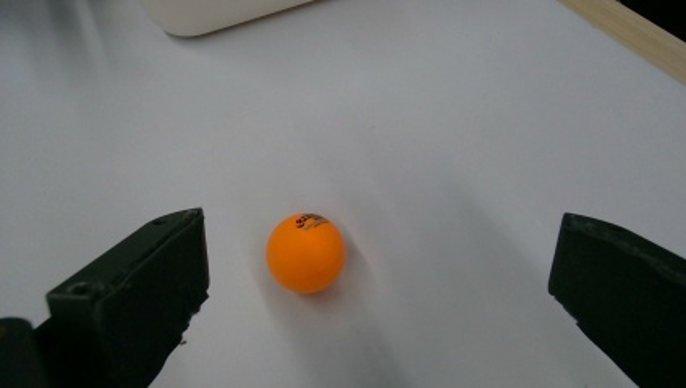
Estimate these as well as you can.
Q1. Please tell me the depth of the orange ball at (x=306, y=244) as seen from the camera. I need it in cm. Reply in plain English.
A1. In camera coordinates, the orange ball at (x=306, y=244) has a depth of 16.3 centimetres.

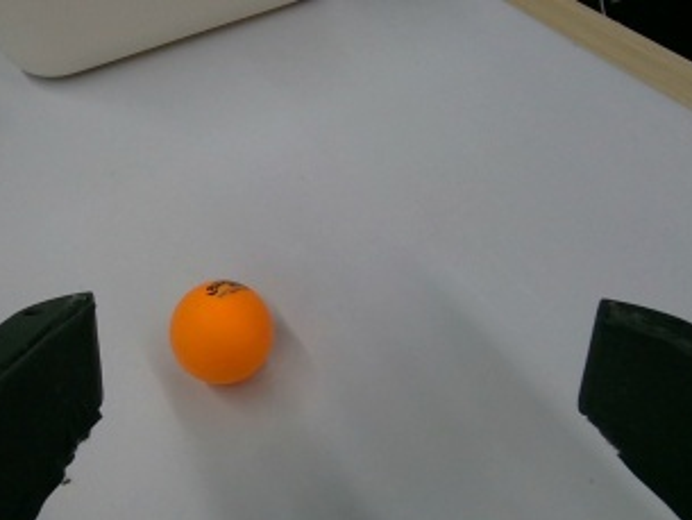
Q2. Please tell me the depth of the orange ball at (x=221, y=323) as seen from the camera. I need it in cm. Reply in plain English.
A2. In camera coordinates, the orange ball at (x=221, y=323) has a depth of 17.7 centimetres.

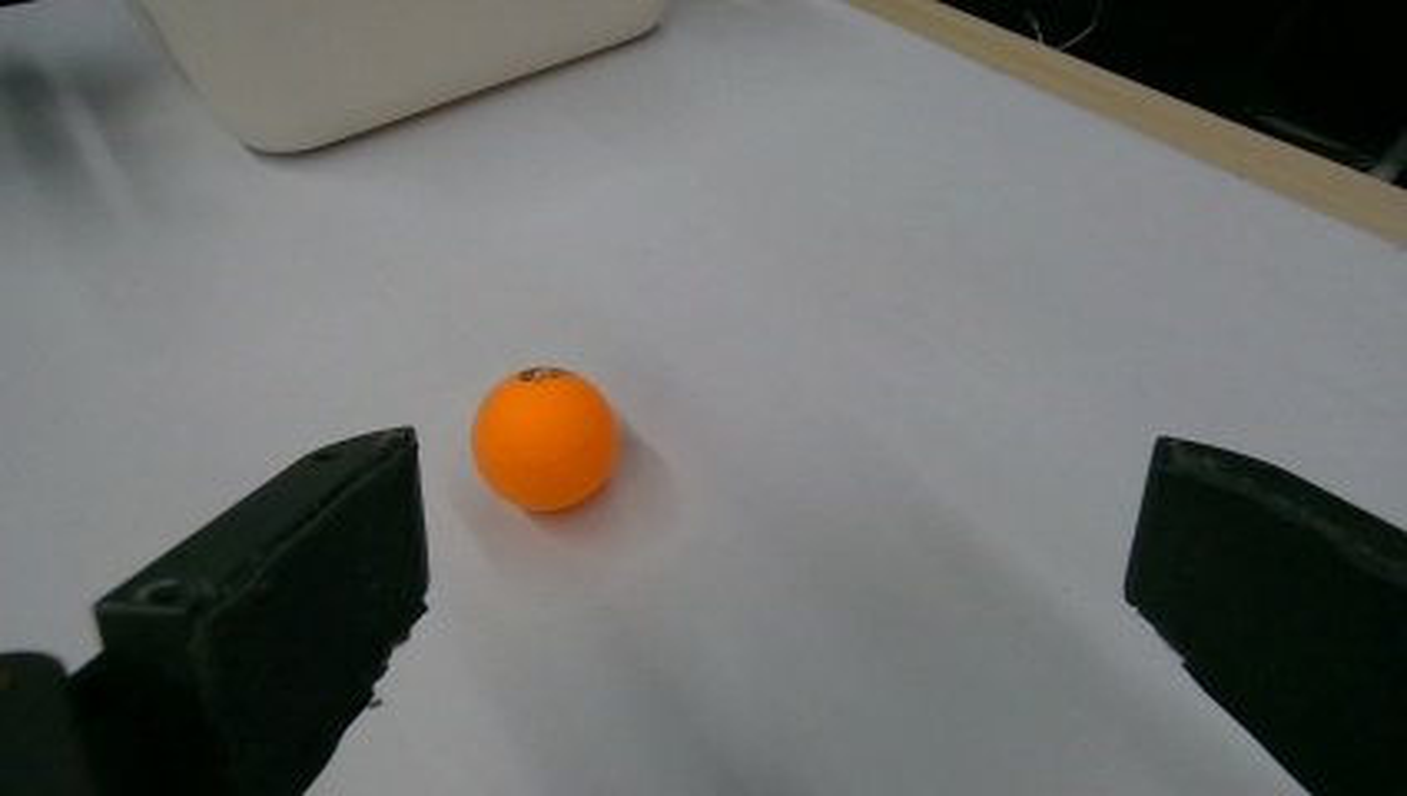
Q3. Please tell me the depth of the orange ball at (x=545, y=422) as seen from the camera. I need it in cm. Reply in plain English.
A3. In camera coordinates, the orange ball at (x=545, y=422) has a depth of 18.7 centimetres.

